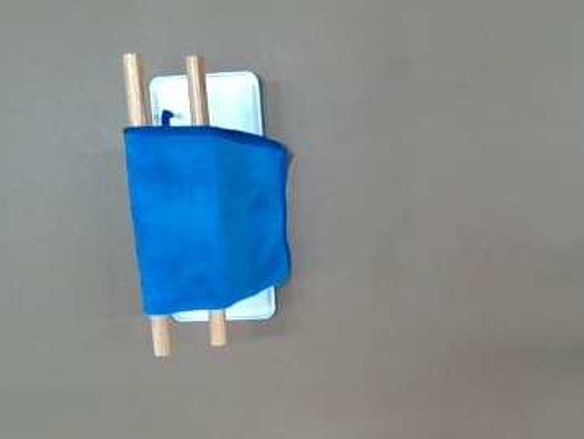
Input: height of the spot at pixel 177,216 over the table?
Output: Its height is 12.3cm.
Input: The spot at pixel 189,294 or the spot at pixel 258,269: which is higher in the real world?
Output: The spot at pixel 189,294 is higher.
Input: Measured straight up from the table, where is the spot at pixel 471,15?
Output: It's 0.0cm up.
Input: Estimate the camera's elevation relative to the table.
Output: It's 63.1cm up.
